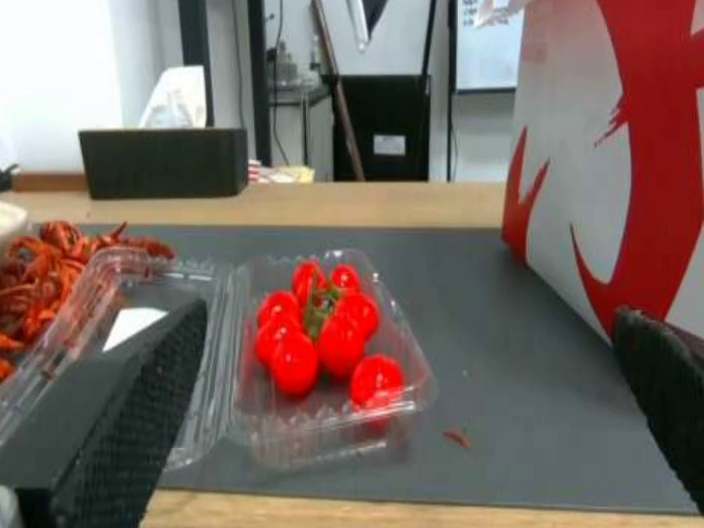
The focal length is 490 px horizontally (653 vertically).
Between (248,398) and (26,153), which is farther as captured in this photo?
(26,153)

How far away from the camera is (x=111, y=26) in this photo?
814 mm

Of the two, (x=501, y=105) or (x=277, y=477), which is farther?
(x=501, y=105)

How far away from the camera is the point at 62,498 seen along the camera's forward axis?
0.229 ft

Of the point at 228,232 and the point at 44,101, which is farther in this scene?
the point at 44,101

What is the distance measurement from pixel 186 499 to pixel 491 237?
417 millimetres

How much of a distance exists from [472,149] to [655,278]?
2.614 metres

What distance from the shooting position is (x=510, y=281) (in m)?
0.443

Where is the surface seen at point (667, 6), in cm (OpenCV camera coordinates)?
(16.5, -10.1, 25.6)

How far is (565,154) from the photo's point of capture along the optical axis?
36.0cm

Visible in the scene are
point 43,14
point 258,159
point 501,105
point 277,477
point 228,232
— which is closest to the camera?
point 277,477

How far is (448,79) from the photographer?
247.7 centimetres

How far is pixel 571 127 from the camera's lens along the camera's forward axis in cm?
34.8

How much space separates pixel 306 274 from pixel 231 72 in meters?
0.822

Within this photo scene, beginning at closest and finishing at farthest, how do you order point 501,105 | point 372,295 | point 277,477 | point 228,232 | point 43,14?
point 277,477
point 372,295
point 228,232
point 43,14
point 501,105

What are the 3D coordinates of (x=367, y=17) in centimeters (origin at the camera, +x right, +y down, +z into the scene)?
(4.0, -48.4, 130.8)

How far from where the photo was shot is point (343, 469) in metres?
0.242

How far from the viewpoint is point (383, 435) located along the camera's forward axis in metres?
0.251

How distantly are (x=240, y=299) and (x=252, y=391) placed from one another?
0.312ft

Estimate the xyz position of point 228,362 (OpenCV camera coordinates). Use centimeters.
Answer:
(-7.8, 4.7, 31.0)

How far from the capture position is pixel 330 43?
2.679 meters

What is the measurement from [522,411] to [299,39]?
8.639 feet

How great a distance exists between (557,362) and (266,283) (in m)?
0.235
